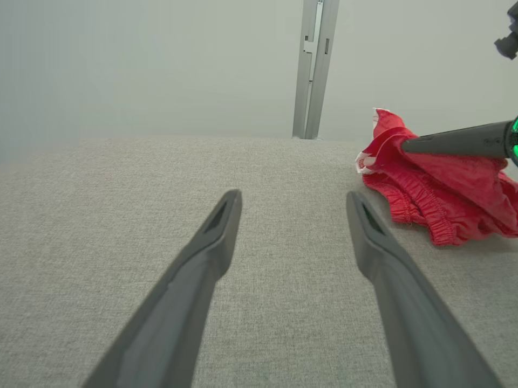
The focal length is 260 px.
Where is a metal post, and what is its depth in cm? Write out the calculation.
Location: (315, 65)
Edge pixels: (298, 67), (328, 70)
Size in the image = √((328 - 298)² + (70 - 67)²) = 30 px
Actual size ≈ 7.9 cm
Distance from the camera = focal length · actual size / size in the image = 260 · 7.9 / 30 = 68.5 cm
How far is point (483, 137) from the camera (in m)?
0.190
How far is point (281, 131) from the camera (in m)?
0.769
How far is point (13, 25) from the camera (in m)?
0.570
